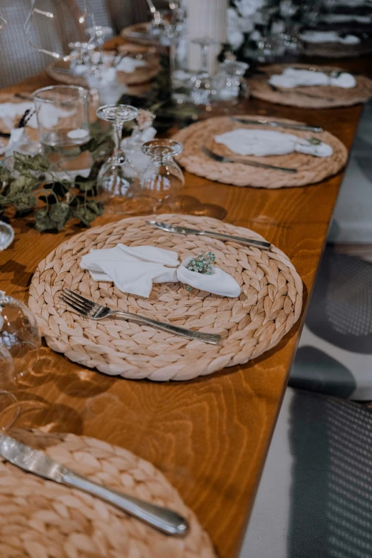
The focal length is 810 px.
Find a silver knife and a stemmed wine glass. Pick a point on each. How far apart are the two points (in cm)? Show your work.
Silver knife: at (209, 234), depth ≈ 118.7 cm
Stemmed wine glass: at (117, 164), depth ≈ 127.6 cm
Difference in the image plane ≈ 18.3 cm
Depth difference = 127.6 - 118.7 = 8.9 cm
Total distance = √(difference in the image plane² + depth difference²) = √(18.3² + 8.9²) = 20.3 cm
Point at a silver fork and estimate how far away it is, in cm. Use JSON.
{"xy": [106, 311], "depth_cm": 101.8}
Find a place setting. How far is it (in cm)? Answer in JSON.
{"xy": [260, 152], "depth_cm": 147.5}
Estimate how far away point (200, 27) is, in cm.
190.7
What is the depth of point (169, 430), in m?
0.902
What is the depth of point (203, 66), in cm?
188.1
